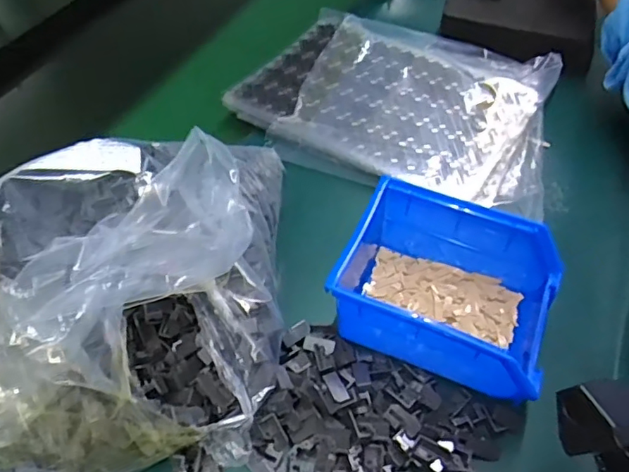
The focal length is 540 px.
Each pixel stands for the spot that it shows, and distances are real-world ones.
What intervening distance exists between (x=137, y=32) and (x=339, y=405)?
53.1 cm

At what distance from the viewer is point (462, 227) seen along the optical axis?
386 mm

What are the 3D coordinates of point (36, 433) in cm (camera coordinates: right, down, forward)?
(-13.8, 9.8, 27.6)

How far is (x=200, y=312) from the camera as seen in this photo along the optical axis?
12.50 inches

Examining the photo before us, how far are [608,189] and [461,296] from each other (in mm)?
205

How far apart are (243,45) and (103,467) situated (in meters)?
0.487

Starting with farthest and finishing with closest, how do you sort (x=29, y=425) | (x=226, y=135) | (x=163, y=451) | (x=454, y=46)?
(x=454, y=46), (x=226, y=135), (x=163, y=451), (x=29, y=425)

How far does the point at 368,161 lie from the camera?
48.1cm

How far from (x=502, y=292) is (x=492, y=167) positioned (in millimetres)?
128

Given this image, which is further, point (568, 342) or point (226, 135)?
point (226, 135)

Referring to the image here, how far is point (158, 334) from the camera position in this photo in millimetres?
353

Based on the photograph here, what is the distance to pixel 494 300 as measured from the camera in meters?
0.394

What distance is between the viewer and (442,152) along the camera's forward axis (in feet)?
1.604

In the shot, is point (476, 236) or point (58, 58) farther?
point (58, 58)

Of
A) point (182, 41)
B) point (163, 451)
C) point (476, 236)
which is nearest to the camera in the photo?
point (163, 451)

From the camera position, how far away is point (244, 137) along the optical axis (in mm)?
525

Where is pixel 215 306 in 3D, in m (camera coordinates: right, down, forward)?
(-0.057, 0.041, 0.318)

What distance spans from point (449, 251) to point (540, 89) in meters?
0.247

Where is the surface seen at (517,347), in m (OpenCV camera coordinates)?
(0.137, 0.075, 0.362)

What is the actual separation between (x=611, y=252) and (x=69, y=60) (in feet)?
1.960

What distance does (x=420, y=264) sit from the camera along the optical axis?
0.417 metres

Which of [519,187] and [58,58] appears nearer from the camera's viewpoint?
[519,187]

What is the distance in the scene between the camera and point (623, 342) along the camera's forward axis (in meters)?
0.370
